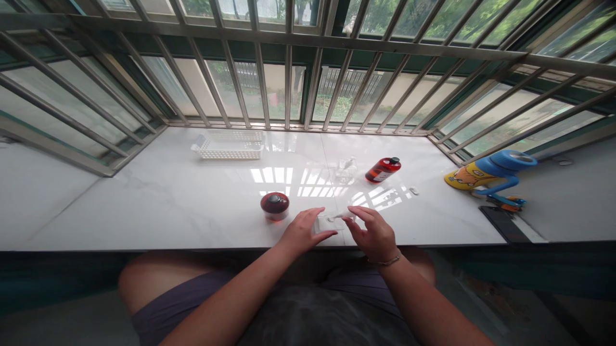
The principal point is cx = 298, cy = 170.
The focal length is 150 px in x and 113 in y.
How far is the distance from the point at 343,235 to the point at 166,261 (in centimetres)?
53.1

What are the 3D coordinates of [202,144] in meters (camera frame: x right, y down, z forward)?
(-0.392, -0.141, 0.608)

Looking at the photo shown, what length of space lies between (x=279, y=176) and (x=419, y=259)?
1.029 meters

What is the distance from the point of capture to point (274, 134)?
0.799 metres

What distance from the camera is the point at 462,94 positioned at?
0.646m

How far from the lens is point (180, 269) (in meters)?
0.414

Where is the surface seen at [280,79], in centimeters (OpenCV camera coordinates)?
(-76.1, -510.6, 630.0)

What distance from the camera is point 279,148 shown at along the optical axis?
36.42 inches

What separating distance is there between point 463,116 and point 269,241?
1133mm

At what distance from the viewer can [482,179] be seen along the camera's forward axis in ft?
1.688

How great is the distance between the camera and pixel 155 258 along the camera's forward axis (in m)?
0.444

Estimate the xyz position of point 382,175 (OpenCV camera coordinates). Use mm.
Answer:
(295, 22, 523)

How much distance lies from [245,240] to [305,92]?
77.6cm

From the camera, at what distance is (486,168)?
48.8 cm

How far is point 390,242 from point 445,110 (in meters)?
0.886

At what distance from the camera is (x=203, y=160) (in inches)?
24.26

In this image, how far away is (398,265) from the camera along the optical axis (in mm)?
291
